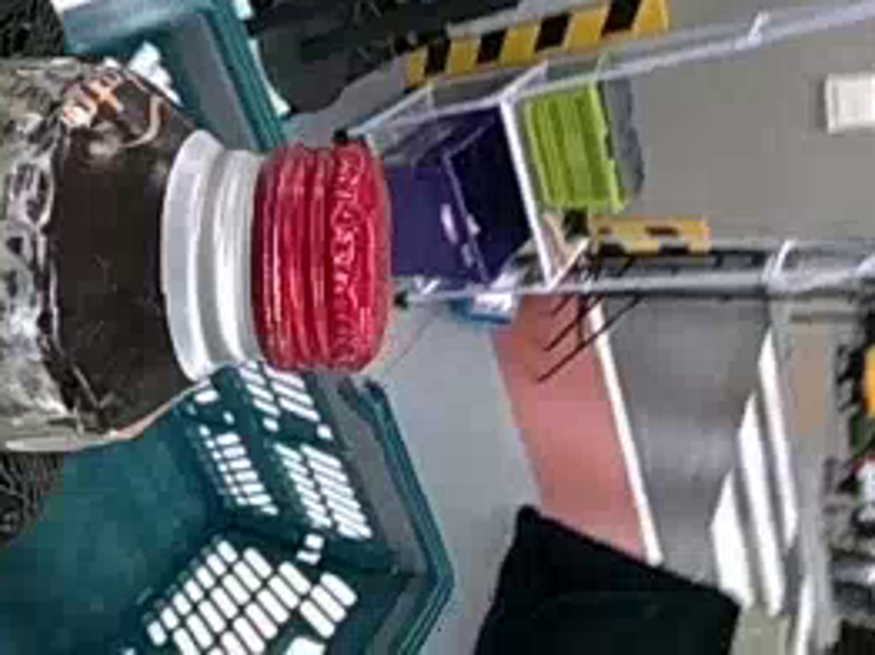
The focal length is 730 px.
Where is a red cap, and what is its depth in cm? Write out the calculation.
Position in the image: (322, 258)
Opposite edges: (322, 148), (322, 369)
Apparent size = 369 - 148 = 221 px
True size: about 4.1 cm
Distance from the camera = focal length * true size / apparent size = 730 * 4.1 / 221 = 13.5 cm
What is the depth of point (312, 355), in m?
0.13
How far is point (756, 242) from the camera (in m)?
1.94
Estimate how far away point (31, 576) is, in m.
0.54
